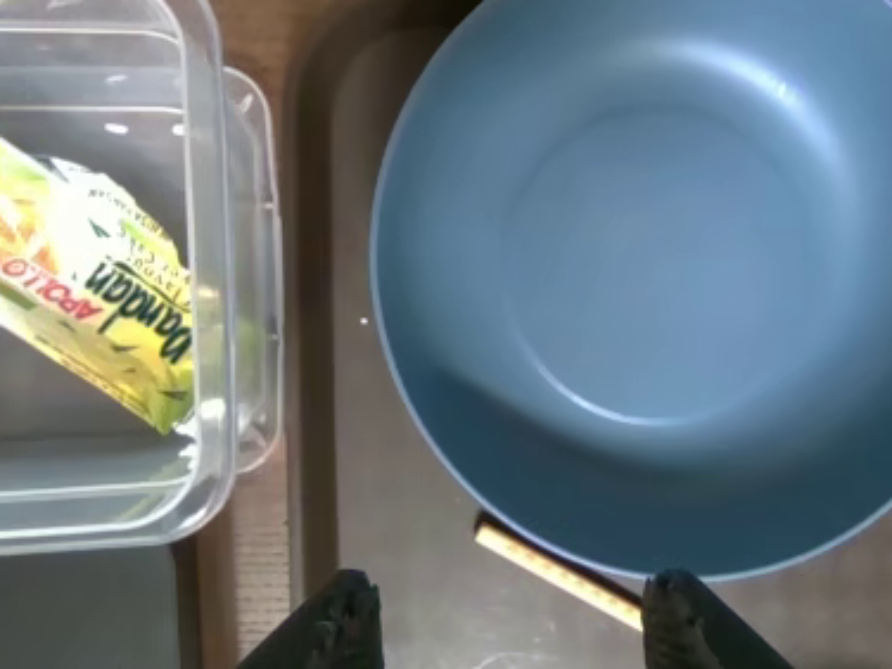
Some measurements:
the round dark blue dish located at <686, 243> along-axis distance ahead of gripper: 199 millimeters.
the yellow-green snack wrapper located at <29, 238> L/R of the fingertips: Left.
L/R offset from the fingertips to the round dark blue dish located at <686, 243>: 67 millimeters to the right.
